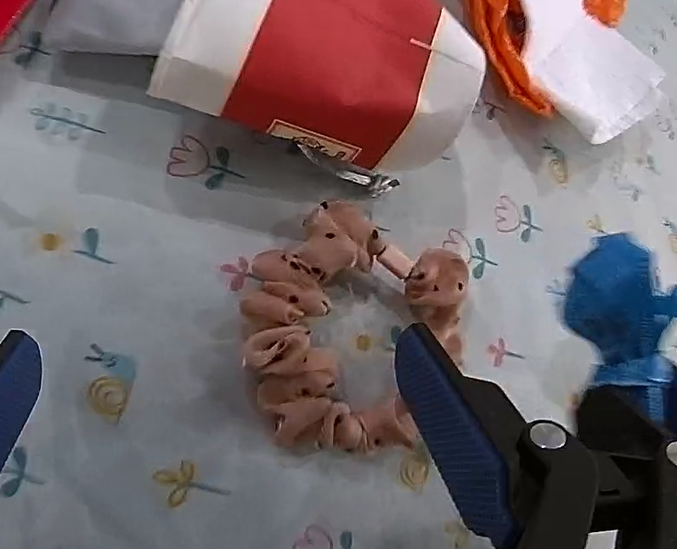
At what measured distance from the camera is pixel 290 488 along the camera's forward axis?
14.5cm

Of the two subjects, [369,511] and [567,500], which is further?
[369,511]

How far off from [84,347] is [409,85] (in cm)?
11.6

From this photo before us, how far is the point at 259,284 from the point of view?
0.503 ft

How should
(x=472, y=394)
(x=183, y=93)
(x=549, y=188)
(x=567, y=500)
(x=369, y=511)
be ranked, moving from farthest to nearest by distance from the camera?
(x=549, y=188), (x=369, y=511), (x=183, y=93), (x=472, y=394), (x=567, y=500)

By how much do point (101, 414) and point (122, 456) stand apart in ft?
0.04

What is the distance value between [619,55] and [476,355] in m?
0.18

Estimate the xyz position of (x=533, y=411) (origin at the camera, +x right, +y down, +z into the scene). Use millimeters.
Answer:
(75, 53, 184)

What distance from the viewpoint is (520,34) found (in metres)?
0.20

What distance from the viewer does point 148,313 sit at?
0.14 m

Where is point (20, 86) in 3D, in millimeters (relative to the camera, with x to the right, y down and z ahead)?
(-99, -58, 135)

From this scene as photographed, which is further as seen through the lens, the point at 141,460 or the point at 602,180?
the point at 602,180

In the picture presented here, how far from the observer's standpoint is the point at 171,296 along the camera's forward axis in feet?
0.47

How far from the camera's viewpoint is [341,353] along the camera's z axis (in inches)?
6.25

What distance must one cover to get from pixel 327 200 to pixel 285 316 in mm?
46

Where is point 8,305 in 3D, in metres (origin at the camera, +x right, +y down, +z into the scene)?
(-0.089, 0.012, 0.124)

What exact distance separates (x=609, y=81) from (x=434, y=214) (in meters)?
0.13

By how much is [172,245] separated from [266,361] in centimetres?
4.4

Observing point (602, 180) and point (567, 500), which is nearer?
point (567, 500)

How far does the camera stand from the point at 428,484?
0.16 m

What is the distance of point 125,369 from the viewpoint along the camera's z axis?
0.13 m

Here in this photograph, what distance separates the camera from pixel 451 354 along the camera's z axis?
0.17 m

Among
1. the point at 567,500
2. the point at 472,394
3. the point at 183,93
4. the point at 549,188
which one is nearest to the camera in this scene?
the point at 567,500
